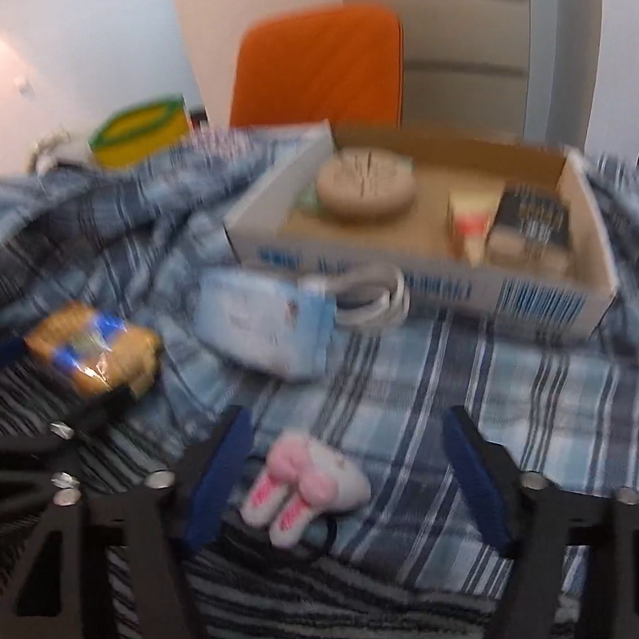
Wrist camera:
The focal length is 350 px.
(1) teleop here, will the round beige cushion fit between the pads at 130 mm open? Write 1 for yes and 0 for no.
Solution: 1
(2) Check which of the round beige cushion and the cardboard tray is farther from the camera.
Solution: round beige cushion
(3) How far into the scene is the blue plaid cloth, counting from the camera, in mm?
Solution: 172
